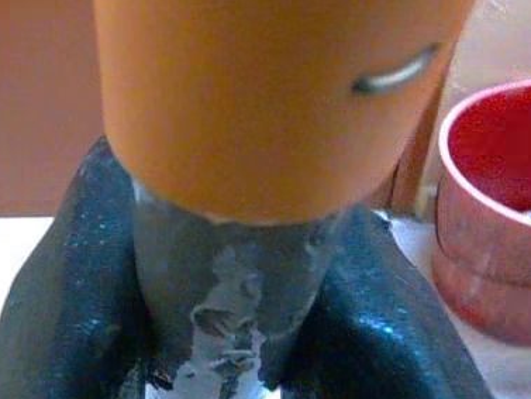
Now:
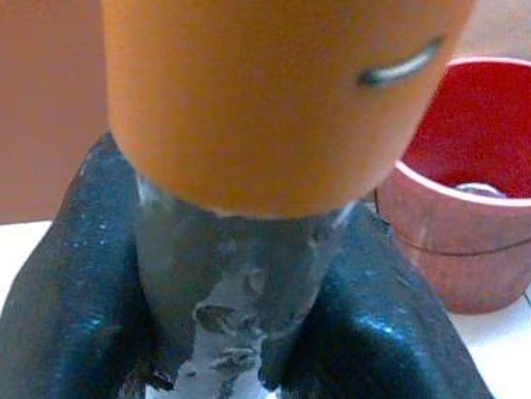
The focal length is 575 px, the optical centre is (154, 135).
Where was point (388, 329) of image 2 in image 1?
on the gripper
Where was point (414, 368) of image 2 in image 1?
on the gripper
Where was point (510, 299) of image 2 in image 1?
out of view
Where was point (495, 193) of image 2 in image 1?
out of view
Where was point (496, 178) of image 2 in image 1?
out of view
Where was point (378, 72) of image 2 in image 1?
on the gripper
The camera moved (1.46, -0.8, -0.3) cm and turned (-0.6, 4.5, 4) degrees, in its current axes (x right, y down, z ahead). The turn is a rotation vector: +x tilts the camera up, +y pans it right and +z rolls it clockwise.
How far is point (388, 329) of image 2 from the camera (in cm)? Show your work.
In image 1: it moves with the camera, so can't triangulate
Estimated depth ≈ 5.7 cm
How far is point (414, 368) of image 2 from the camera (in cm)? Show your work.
In image 1: it moves with the camera, so can't triangulate
Estimated depth ≈ 5.6 cm
